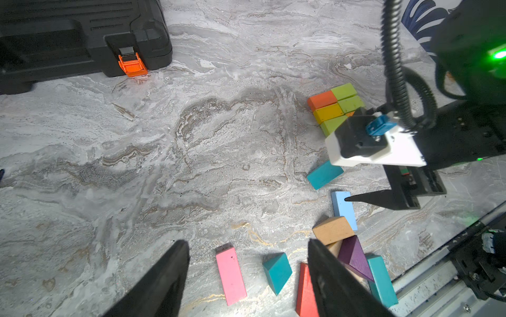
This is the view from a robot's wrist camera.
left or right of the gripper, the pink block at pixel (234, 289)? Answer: left
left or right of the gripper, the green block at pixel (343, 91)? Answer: right
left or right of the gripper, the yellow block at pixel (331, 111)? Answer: right
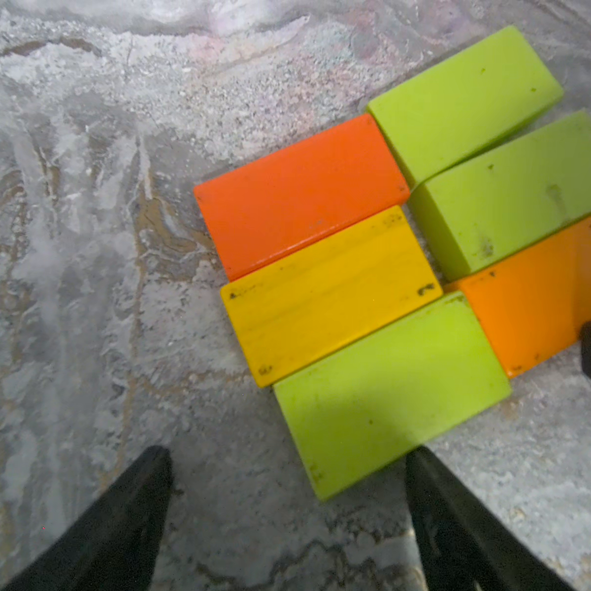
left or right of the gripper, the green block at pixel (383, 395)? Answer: right
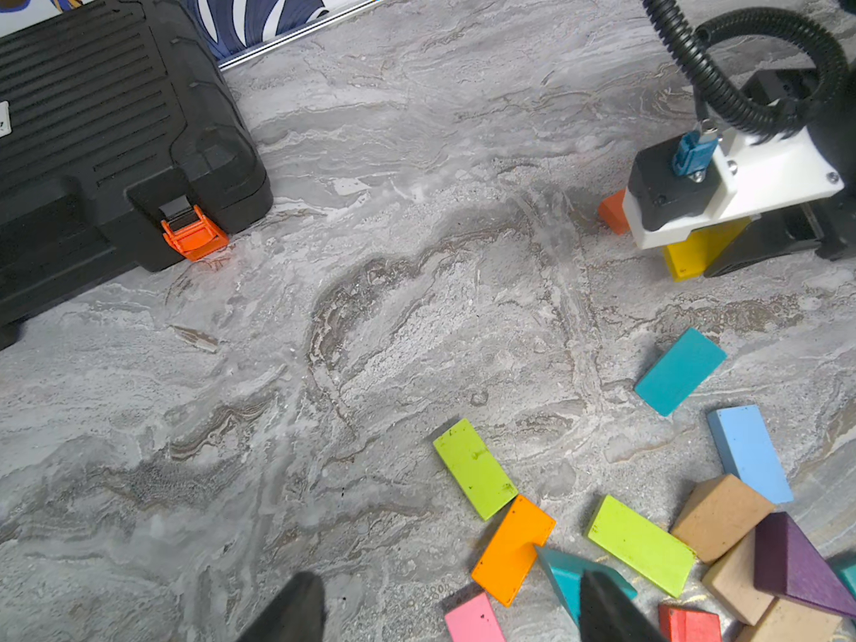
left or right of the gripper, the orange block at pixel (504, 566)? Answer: right
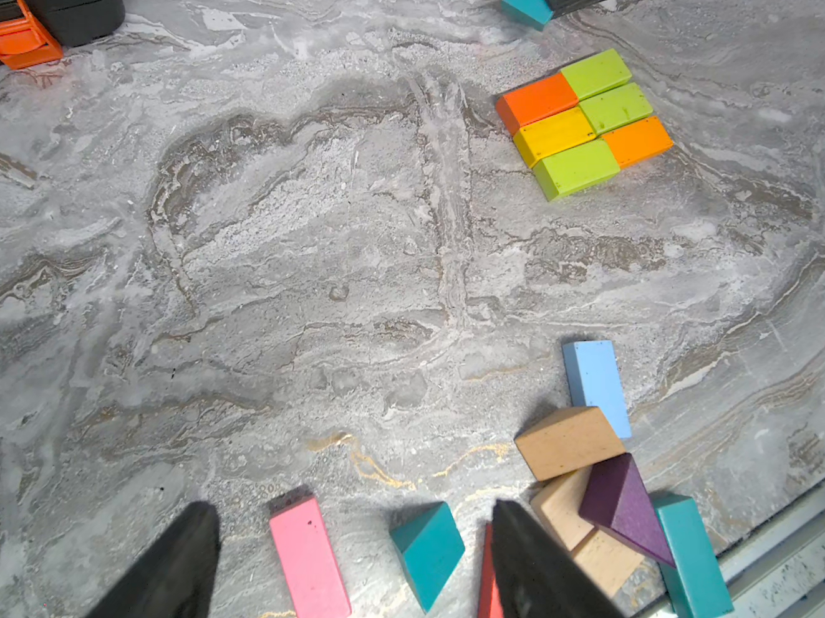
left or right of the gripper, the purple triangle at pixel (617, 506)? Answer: right
